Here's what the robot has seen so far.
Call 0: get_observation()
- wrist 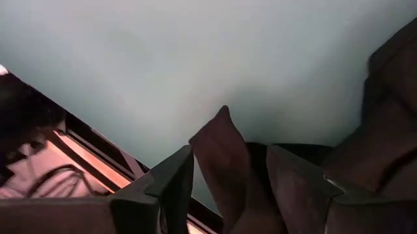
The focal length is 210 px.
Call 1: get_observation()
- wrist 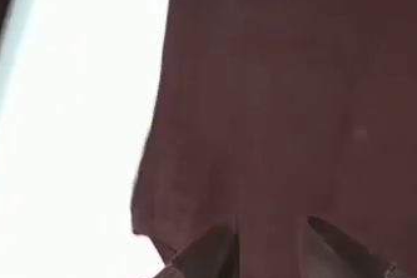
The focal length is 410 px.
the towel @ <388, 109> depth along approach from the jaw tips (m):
0.098
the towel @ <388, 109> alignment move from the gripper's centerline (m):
right 0.067, up 0.012
